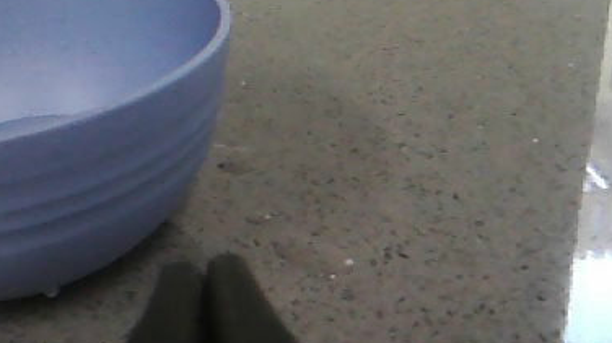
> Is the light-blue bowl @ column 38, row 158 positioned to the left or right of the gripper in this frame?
left
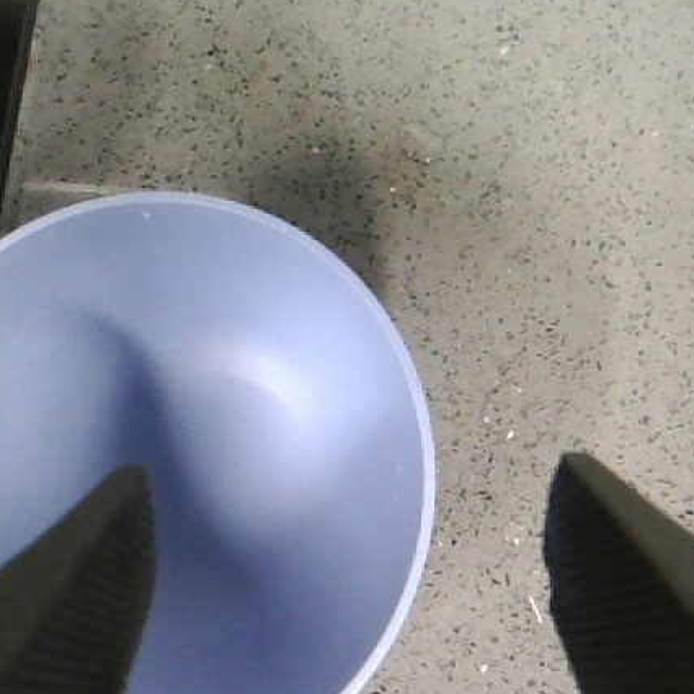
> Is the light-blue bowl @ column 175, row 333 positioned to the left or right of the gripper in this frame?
left
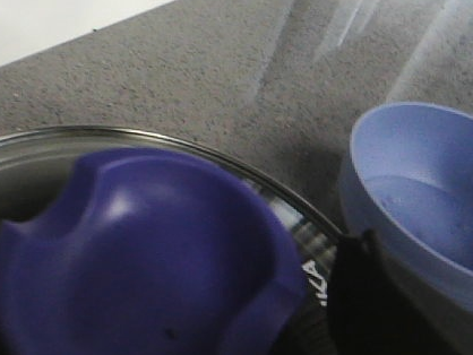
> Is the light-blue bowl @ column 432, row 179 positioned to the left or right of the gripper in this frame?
right
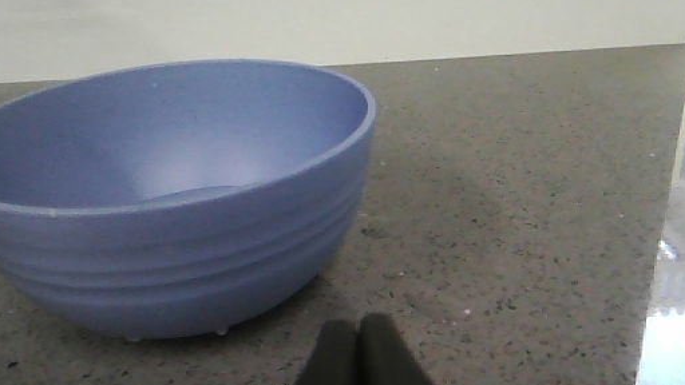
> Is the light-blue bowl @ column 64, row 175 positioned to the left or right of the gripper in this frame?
left
